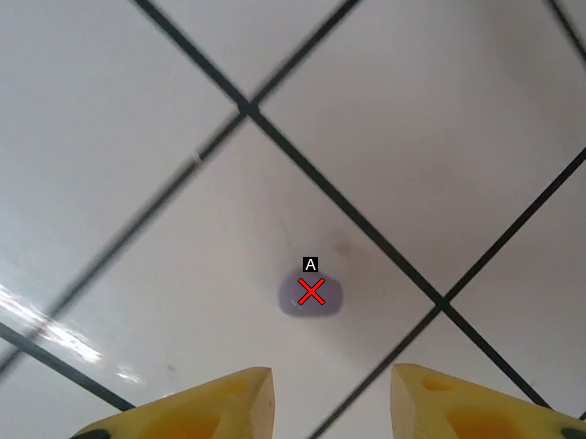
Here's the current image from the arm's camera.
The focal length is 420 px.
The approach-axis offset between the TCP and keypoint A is 5 cm.
